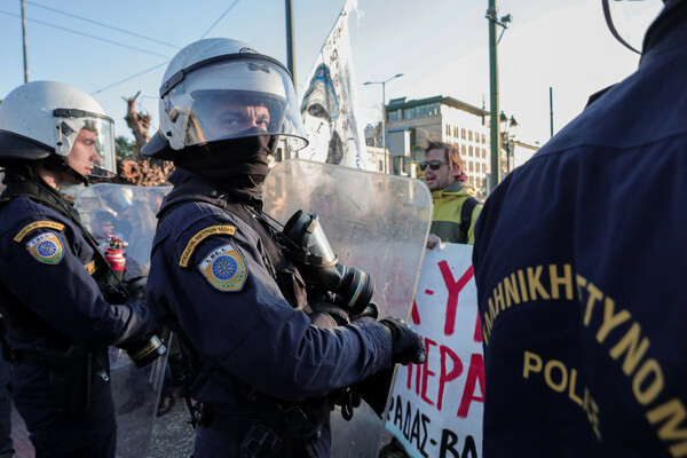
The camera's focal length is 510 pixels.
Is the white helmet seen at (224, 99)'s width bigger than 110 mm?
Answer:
yes
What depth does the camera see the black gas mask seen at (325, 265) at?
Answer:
114.0 cm.
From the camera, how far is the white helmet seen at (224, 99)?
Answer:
It's roughly 116.6 cm from the lens.
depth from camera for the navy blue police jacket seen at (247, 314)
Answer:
Its depth is about 89.6 cm.
